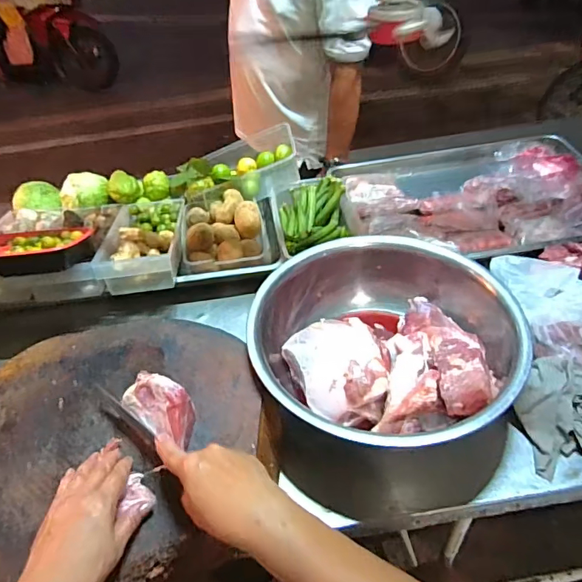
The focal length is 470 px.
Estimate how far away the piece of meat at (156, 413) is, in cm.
55.3
